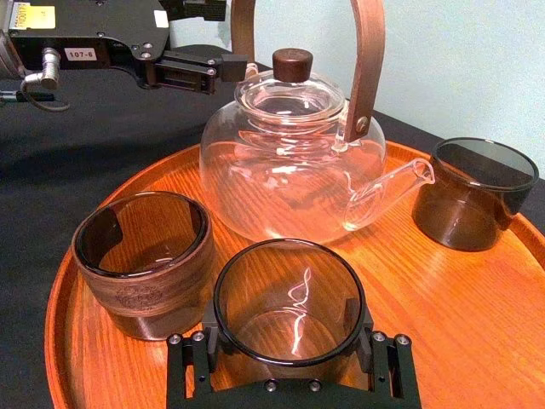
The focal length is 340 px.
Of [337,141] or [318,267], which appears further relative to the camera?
[337,141]

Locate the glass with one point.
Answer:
(289,285)

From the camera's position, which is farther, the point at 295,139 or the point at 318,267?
the point at 295,139

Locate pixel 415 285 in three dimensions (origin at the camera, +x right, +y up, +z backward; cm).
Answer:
(9.3, -5.0, -21.9)

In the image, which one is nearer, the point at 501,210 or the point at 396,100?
the point at 501,210

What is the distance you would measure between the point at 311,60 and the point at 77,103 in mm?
399

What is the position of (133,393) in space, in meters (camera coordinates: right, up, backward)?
(-0.072, -0.093, -0.169)

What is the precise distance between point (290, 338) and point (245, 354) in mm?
47

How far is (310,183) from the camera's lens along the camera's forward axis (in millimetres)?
215

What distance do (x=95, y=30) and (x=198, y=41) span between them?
2.115ft

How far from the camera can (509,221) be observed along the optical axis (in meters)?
0.235

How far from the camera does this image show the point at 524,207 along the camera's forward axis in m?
0.284

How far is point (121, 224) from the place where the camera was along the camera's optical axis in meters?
0.203

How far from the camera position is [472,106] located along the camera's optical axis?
0.371 metres

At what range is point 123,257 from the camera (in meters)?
0.208

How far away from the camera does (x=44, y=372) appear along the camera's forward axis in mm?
180

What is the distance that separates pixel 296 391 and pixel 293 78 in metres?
0.186

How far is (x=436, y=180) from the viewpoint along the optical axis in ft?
0.786
